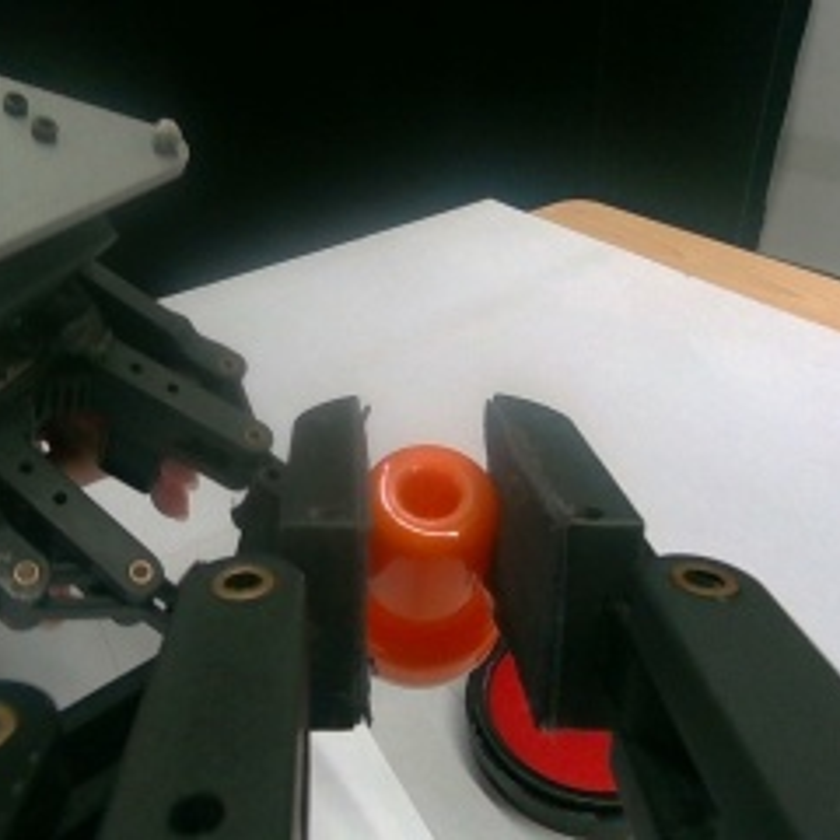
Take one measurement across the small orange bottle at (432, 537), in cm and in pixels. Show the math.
True span ≈ 3.1 cm
Edges: (432, 446), (432, 684)
Apparent span = 684 − 446 = 238 px
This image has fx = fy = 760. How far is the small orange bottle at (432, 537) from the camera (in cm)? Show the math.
Distance from the camera = focal length × true span ÷ apparent span = 760 × 3.1 ÷ 238 = 9.9 cm
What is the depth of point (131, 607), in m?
0.158
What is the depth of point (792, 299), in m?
0.472
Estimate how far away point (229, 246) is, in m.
0.695
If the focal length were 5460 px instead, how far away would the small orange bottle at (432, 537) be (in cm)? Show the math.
Distance from the camera = focal length × true span ÷ apparent span = 5460 × 3.1 ÷ 238 = 71.1 cm
